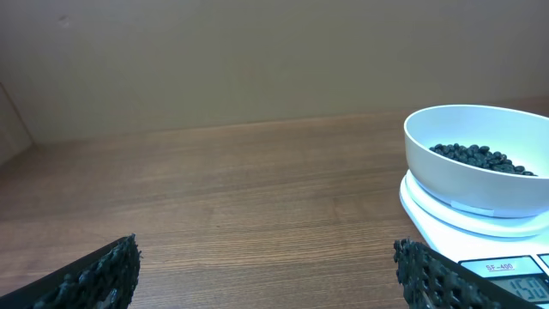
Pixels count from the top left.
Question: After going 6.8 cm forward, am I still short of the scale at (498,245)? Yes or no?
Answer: yes

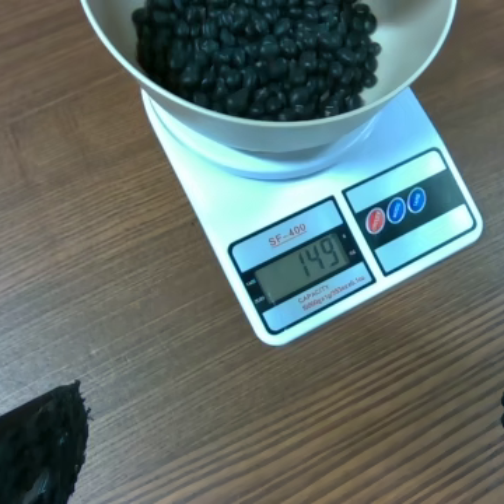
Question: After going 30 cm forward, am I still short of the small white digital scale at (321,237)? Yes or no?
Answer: no

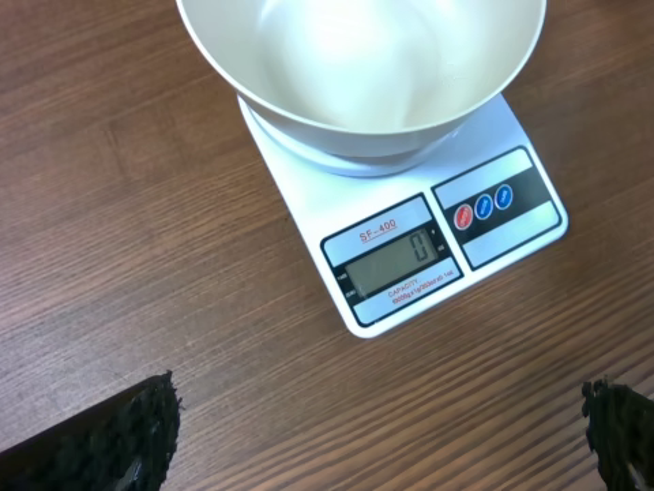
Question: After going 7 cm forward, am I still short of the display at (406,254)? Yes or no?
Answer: yes

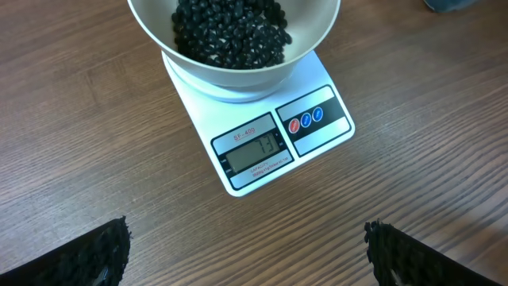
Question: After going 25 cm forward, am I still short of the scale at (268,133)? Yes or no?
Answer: no

